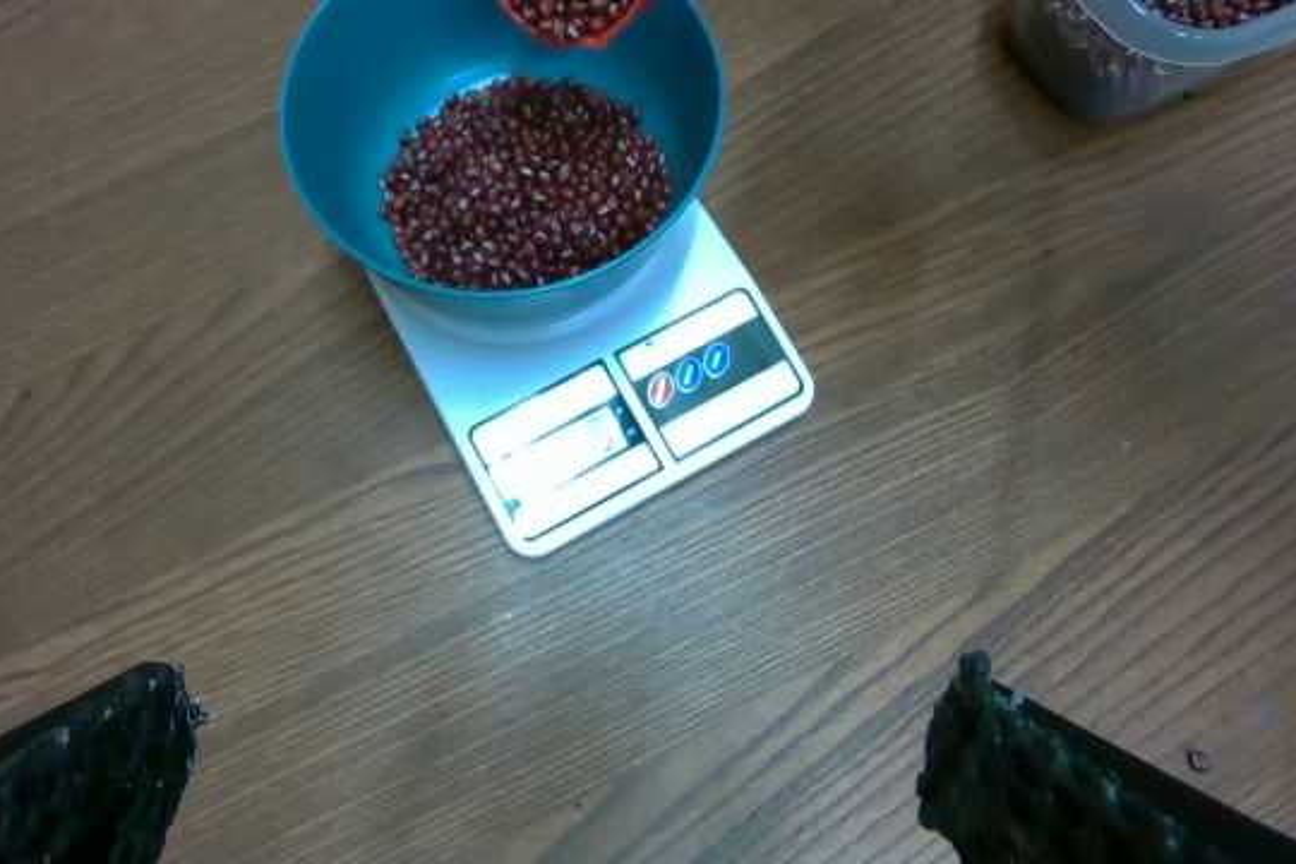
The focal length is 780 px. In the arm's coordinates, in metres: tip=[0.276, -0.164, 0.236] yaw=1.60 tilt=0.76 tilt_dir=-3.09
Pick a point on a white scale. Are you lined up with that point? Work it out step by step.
White scale: pixel (598, 399)
Going straight down, the gripper lands at: (580, 690)
Gap right in the image ≈ 0.009 m
Gap up in the image ≈ 0.122 m
Image right, in the arm's axes = (cos(yaw), sin(yaw)) = (cos(1.60), sin(1.60)) = (-0.029, 1.000)
Image up, in the arm's axes = (-sin(yaw), cos(yaw)) = (-1.000, -0.029)
Move = gap right × image right + gap up × image up = 0.009 × (-0.029, 1.000) + 0.122 × (-1.000, -0.029) = (-0.122, 0.005) m
Goal = tip + move = (0.276, -0.164) + (-0.122, 0.005) = (0.154, -0.159) m
Distance to move = √((-0.122)² + 0.005²) = 0.122 m
Lined up (within 0.02 m)? 0.122 ≥ 0.02, so no
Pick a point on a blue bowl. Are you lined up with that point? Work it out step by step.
Blue bowl: pixel (390, 56)
Going straight down, the gripper lands at: (580, 690)
Gap right in the image ≈ -0.082 m
Gap up in the image ≈ 0.261 m
Image right, in the arm's axes = (cos(yaw), sin(yaw)) = (cos(1.60), sin(1.60)) = (-0.029, 1.000)
Image up, in the arm's axes = (-sin(yaw), cos(yaw)) = (-1.000, -0.029)
Move = gap right × image right + gap up × image up = -0.082 × (-0.029, 1.000) + 0.261 × (-1.000, -0.029) = (-0.259, -0.090) m
Goal = tip + move = (0.276, -0.164) + (-0.259, -0.090) = (0.017, -0.254) m
Distance to move = √((-0.259)² + (-0.090)²) = 0.274 m
Lined up (within 0.02 m)? 0.274 ≥ 0.02, so no
